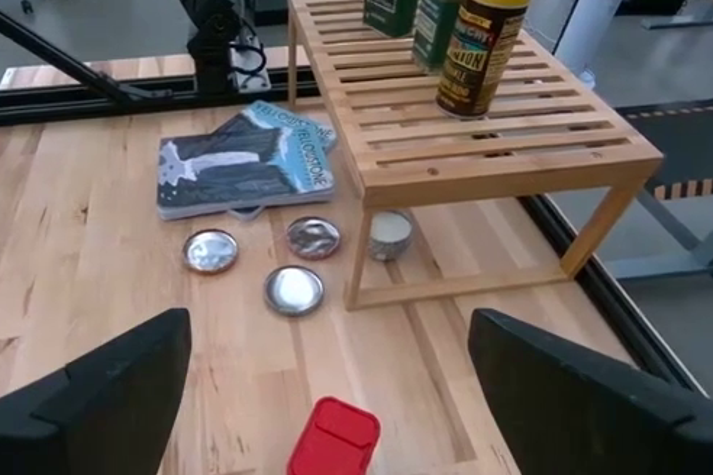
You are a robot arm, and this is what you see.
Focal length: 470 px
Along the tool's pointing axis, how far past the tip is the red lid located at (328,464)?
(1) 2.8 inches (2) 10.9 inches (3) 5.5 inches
3
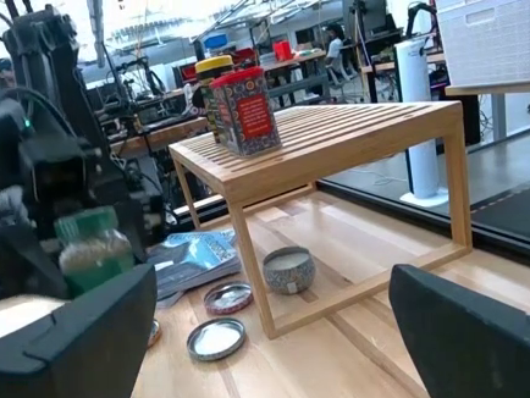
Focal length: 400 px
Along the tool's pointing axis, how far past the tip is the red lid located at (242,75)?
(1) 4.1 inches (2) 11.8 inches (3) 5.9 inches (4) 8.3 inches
2
